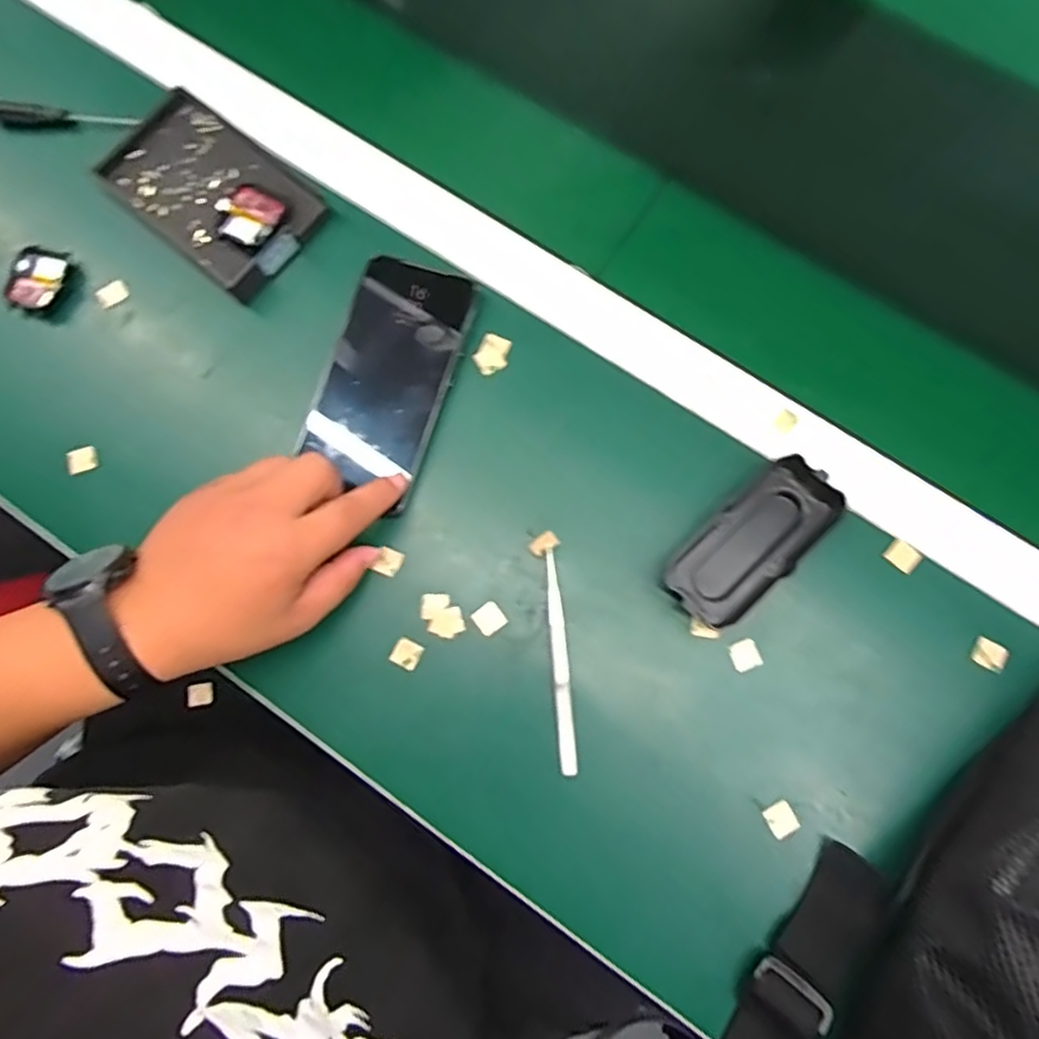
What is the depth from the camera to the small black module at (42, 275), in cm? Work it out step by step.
Edge pixels: (47, 249), (29, 312)
Actual size across the view ≈ 4.5 cm
Size in the image = √((47 − 29)² + (312 − 249)²) = 66 px
Focal length ≈ 670 px
Depth = focal length × actual size ÷ size in the image = 670 × 4.5 ÷ 66 = 45.7 cm
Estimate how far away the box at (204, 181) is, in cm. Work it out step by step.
Edge pixels: (136, 127), (291, 258)
Actual size across the view ≈ 13.8 cm
Size in the image = √((291 − 136)² + (258 − 127)²) = 203 px
Depth = focal length × actual size ÷ size in the image = 670 × 13.8 ÷ 203 = 45.5 cm
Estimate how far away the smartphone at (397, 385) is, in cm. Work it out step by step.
Edge pixels: (427, 269), (346, 489)
Actual size across the view ≈ 15.0 cm
Size in the image = √((427 − 346)² + (489 − 269)²) = 234 px
Depth = focal length × actual size ÷ size in the image = 670 × 15.0 ÷ 234 = 42.9 cm
